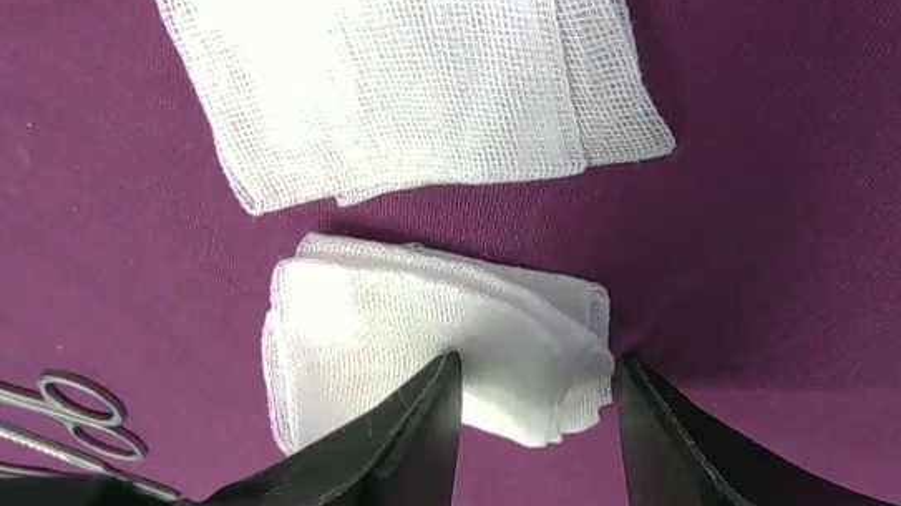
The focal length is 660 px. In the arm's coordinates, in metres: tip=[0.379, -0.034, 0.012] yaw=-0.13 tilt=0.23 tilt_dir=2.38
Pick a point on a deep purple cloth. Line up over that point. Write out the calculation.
Deep purple cloth: pixel (835, 266)
Spot straight below the gripper: (538, 370)
Gap right in the image: about 0.053 m
Gap up in the image: about 0.040 m
Image right, in the arm's axes = (cos(yaw), sin(yaw)) = (cos(-0.13), sin(-0.13)) = (0.992, -0.130)
Image up, in the arm's axes = (-sin(yaw), cos(yaw)) = (0.130, 0.992)
Move = gap right * image right + gap up * image up = 0.053 * (0.992, -0.130) + 0.040 * (0.130, 0.992) = (0.058, 0.033) m
Goal = tip + move = (0.379, -0.034) + (0.058, 0.033) = (0.437, -0.001) m
Length of the move = sqrt(0.058^2 + 0.033^2) = 0.067 m
Lined up already (within 0.02 m)? 0.067 >= 0.02, so no
